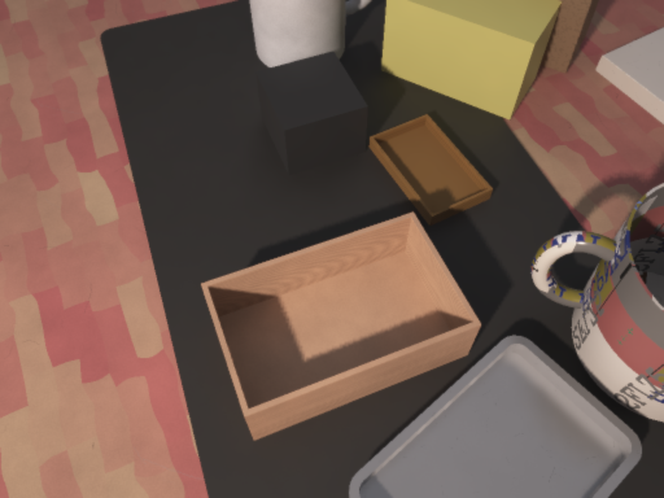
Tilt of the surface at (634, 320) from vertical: 1°
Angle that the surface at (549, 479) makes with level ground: 0°
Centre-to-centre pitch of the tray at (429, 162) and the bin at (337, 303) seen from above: 132 millimeters
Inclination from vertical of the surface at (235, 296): 0°
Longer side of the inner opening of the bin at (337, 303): 115 millimeters
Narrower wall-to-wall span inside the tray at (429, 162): 42 millimeters
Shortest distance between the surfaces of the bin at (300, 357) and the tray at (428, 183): 23 millimeters
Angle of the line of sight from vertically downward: 34°
